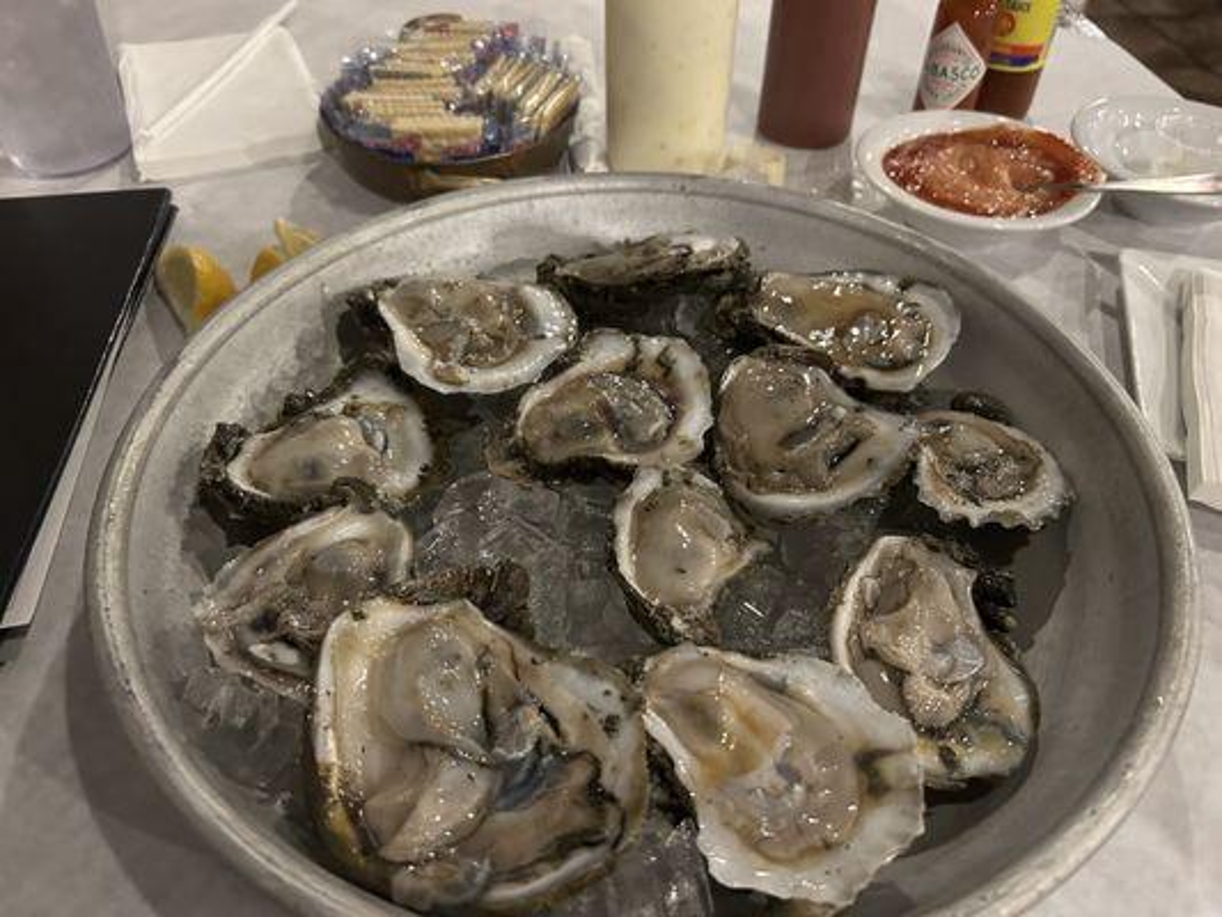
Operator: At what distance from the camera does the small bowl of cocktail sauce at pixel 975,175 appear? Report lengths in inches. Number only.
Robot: 26.7
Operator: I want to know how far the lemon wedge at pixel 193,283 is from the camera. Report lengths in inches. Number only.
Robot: 24.0
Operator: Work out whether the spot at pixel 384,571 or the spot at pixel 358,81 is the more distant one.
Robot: spot at pixel 358,81
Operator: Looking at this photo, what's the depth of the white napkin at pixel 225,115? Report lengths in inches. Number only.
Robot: 28.8
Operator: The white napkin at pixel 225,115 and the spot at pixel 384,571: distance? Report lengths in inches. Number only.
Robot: 12.3
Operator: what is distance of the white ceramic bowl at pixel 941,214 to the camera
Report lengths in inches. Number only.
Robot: 25.7
